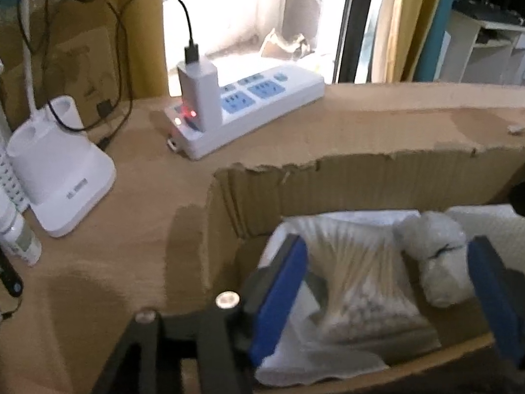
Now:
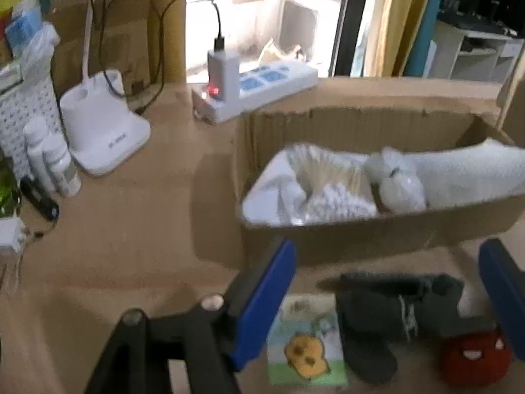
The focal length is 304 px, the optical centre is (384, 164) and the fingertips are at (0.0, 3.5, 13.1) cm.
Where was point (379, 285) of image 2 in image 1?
out of view
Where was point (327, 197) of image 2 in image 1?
[350, 310]
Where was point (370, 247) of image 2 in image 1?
[412, 371]
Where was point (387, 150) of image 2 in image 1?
[431, 219]
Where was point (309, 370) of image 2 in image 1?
out of view
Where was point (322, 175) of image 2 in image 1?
[340, 271]
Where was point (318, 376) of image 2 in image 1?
out of view
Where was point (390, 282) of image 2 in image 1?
out of view
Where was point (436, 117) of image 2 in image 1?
[487, 156]
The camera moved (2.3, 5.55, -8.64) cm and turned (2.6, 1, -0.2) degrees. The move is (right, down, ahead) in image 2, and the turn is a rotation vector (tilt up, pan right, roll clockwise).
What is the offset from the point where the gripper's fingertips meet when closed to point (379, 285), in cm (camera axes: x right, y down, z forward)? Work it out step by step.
Same point in image 1: out of view, so can't triangulate
Depth ≈ 19.8 cm
Right of the camera ≈ -0.3 cm
Down from the camera ≈ 8.3 cm
Offset = (right, down, depth) - fingertips = (-0.3, 8.3, 19.8) - (0.0, 3.5, 13.1) = (-0.3, 4.8, 6.7) cm
Between the fingers? no
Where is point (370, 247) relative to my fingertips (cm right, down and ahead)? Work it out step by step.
Same point in image 1: (412, 371)
Lens distortion: too large to triangulate
Depth ≈ 22.2 cm
Right of the camera = (x - centre x) × depth / focal length = (370 - 384) × 22.2 / 304 = -1.0 cm
Down from the camera = (y - centre y) × depth / focal length = (247 - 164) × 22.2 / 304 = 6.1 cm
Offset = (right, down, depth) - fingertips = (-1.0, 6.1, 22.2) - (0.0, 3.5, 13.1) = (-1.0, 2.6, 9.1) cm
Between the fingers? no
